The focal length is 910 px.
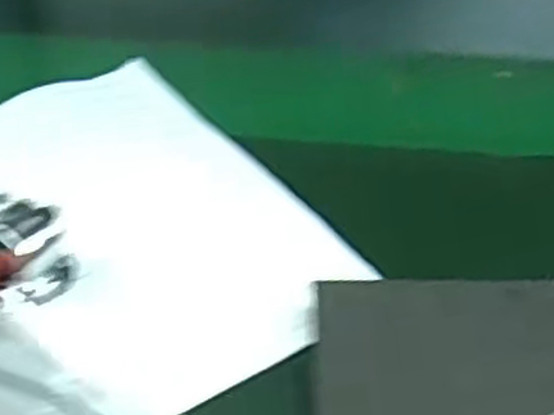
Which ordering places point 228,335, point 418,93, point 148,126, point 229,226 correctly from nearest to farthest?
point 228,335
point 229,226
point 148,126
point 418,93

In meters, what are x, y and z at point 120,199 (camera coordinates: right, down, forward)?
(-0.103, -0.005, 0.580)

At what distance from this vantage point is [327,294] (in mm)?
492

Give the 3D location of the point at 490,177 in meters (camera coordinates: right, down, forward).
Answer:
(0.151, -0.021, 0.677)

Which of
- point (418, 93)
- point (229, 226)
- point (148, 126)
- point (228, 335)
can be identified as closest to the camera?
point (228, 335)

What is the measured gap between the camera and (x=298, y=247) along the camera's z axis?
0.548m

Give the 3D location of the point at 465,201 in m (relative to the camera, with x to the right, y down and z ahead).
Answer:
(0.136, -0.004, 0.686)

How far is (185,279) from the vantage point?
21.17 inches

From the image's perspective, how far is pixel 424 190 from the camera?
682mm

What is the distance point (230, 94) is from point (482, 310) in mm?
372

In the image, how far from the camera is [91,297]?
0.525m

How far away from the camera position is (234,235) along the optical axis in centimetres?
56.1

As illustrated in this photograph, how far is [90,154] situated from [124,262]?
0.099 meters

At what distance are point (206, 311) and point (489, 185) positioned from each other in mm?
261

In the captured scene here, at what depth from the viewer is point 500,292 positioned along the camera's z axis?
19.38 inches

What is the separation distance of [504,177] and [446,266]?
0.080 meters

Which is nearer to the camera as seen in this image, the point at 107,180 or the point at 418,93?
the point at 107,180

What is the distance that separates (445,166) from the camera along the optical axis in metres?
0.677

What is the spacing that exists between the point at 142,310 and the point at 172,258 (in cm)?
4.3

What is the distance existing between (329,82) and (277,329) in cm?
33.5

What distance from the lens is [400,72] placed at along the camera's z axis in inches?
30.24

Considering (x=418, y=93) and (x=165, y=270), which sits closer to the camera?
(x=165, y=270)

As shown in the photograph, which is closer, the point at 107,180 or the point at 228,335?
the point at 228,335
